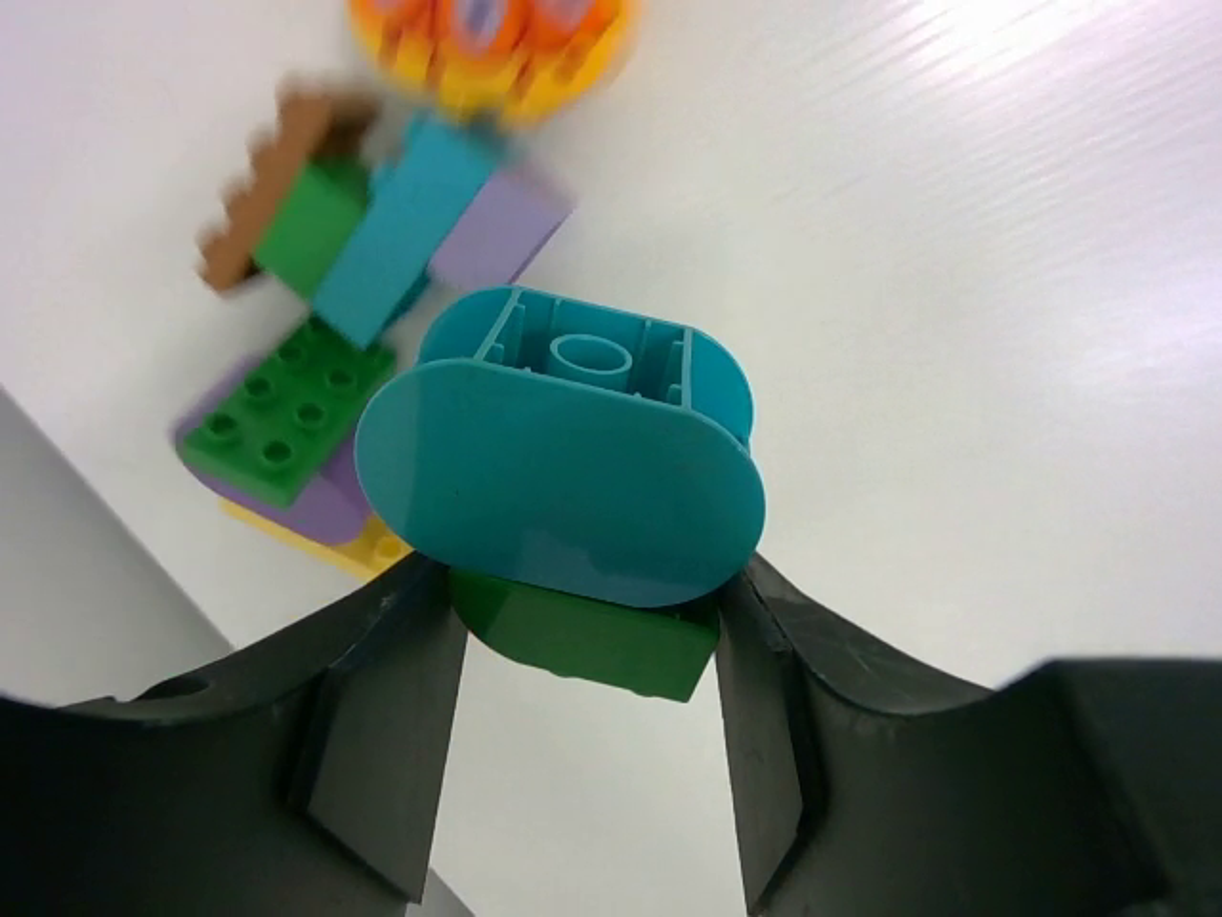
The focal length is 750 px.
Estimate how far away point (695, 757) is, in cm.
31.6
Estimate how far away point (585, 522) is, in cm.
11.3
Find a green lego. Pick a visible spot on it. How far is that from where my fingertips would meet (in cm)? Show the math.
Where the fingertips would meet: pixel (586, 551), depth ≈ 14.9 cm
Green lego: pixel (270, 438), depth ≈ 20.6 cm
Ahead = object depth - fingertip depth = 20.6 - 14.9 = 5.7 cm
Right of the fingertips ≈ -9.0 cm
Down from the fingertips ≈ -2.5 cm
Distance = √(ahead² + right² + down²) = √(5.7² + (-9.0)² + (-2.5)²) = 10.9 cm
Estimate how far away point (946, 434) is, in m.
0.234
